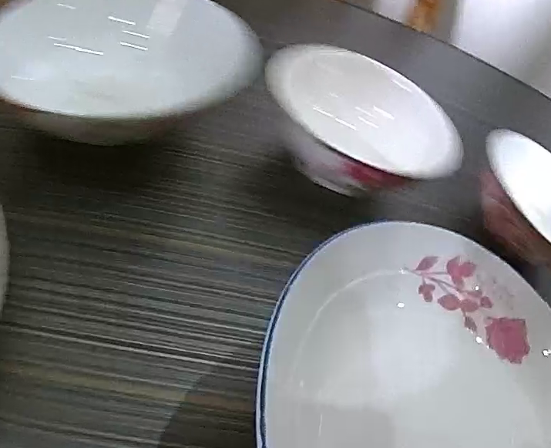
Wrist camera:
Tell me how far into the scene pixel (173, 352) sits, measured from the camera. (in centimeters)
19.5
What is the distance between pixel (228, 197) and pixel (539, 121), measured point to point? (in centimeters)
41.9
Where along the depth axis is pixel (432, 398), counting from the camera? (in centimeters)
16.5
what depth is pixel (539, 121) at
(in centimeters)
49.0
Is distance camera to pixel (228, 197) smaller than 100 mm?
No
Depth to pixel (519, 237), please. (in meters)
0.270
